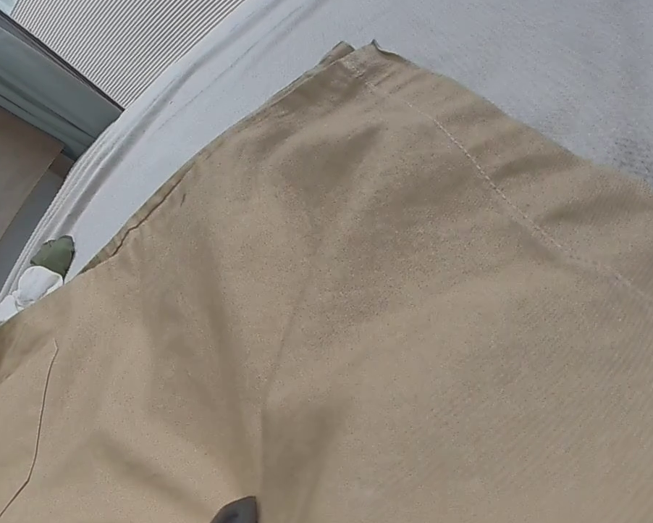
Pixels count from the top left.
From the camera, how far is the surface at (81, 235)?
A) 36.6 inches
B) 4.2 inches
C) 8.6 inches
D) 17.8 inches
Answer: D
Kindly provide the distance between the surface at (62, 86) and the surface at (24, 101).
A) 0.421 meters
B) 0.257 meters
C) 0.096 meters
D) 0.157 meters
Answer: D
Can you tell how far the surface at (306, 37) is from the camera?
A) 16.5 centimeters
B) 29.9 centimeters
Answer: B
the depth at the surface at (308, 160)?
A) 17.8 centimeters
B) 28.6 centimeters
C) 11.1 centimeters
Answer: A
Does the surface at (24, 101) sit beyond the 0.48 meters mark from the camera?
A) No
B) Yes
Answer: B
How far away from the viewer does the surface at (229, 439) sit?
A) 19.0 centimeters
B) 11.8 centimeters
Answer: B
